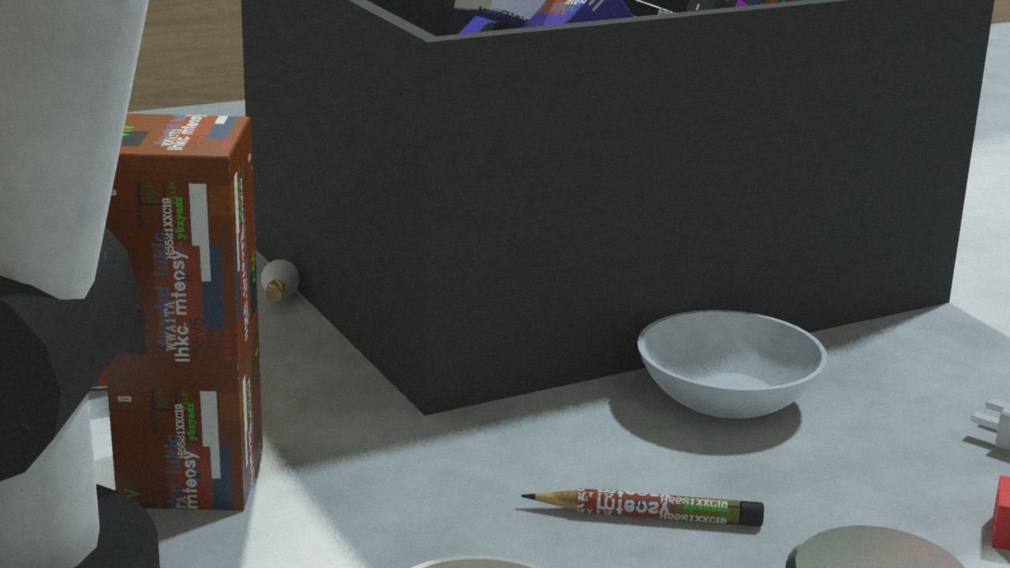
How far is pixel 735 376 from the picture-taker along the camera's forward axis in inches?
37.53

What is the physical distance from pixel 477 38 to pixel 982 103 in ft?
2.846

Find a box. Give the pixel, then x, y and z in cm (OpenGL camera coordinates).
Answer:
(187, 314), at (-15.4, -1.5, -75.8)

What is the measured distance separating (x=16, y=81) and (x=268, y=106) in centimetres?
48.1

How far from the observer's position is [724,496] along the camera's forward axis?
0.828 meters

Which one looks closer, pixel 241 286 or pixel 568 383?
pixel 241 286

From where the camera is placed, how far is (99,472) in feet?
2.736

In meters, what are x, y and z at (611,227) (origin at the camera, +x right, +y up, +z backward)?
(0.062, 0.033, -0.919)

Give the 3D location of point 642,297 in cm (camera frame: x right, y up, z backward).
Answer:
(8.4, -0.8, -94.9)

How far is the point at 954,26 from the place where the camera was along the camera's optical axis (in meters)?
0.990

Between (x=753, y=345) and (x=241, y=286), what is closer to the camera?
(x=241, y=286)

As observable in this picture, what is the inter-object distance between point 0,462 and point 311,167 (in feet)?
1.349

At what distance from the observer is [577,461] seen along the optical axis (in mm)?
859

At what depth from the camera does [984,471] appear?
861mm

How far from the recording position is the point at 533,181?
0.882 metres

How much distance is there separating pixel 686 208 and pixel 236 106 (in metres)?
0.650

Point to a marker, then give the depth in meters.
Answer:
[656, 506], 0.799 meters

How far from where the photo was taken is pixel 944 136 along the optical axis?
102.1 centimetres

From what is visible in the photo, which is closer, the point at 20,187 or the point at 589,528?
the point at 20,187
